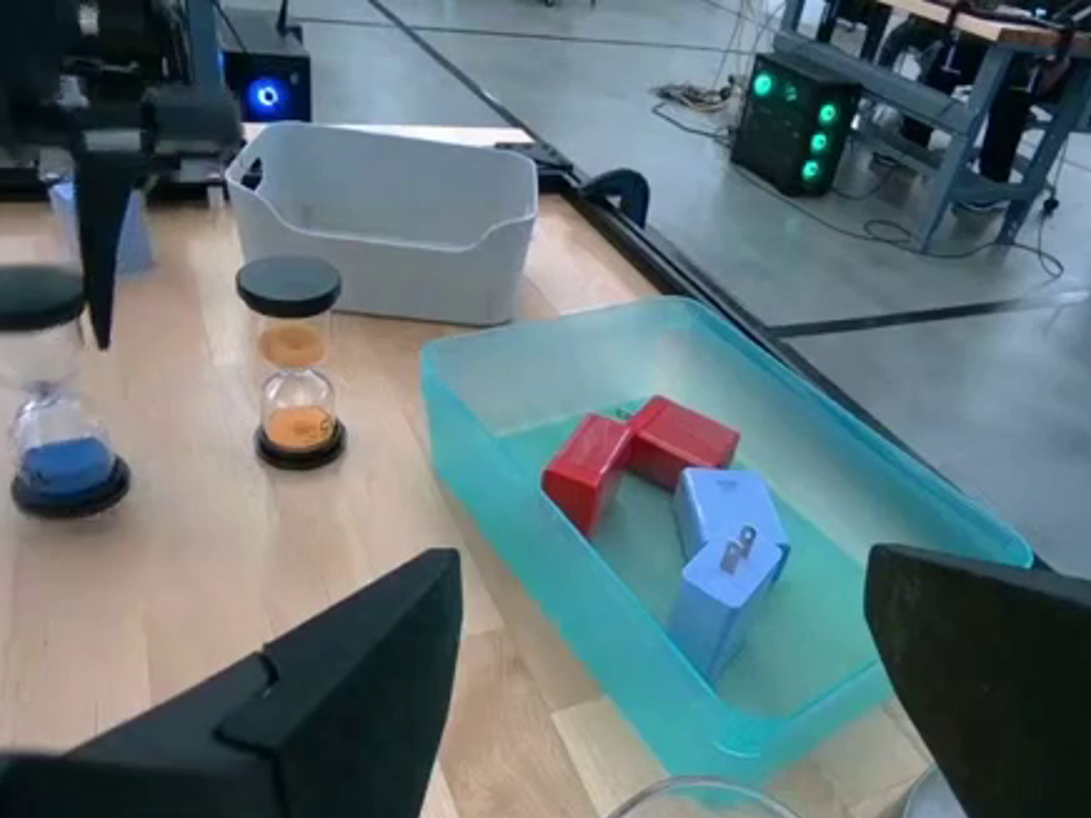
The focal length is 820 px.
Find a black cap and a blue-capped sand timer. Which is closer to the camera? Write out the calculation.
Black cap: at (286, 286), depth ≈ 36.7 cm
Blue-capped sand timer: at (18, 301), depth ≈ 30.6 cm
Compare the depths: 30.6 < 36.7
Answer: blue-capped sand timer
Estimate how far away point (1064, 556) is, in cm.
183.8
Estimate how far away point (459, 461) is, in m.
0.40
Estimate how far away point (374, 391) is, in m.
0.48
